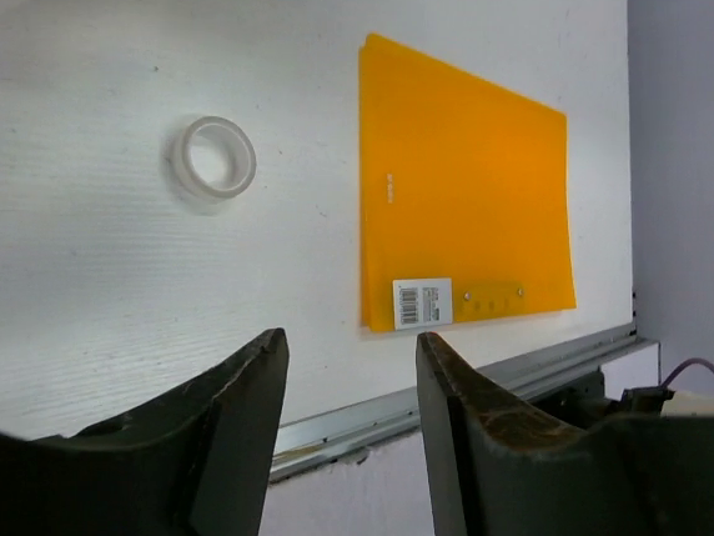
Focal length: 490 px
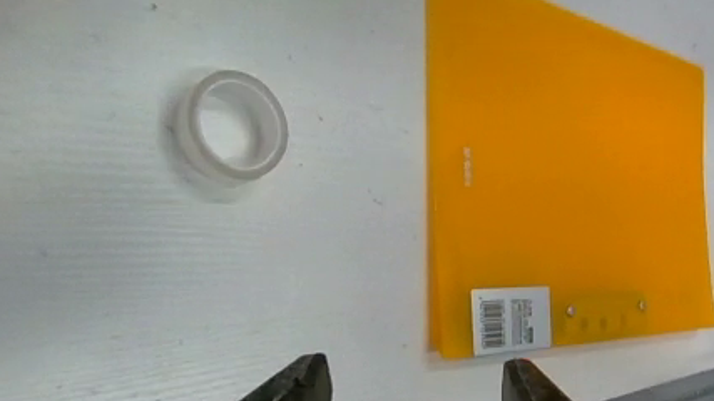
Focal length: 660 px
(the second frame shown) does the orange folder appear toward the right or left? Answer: right
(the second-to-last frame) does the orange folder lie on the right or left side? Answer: right
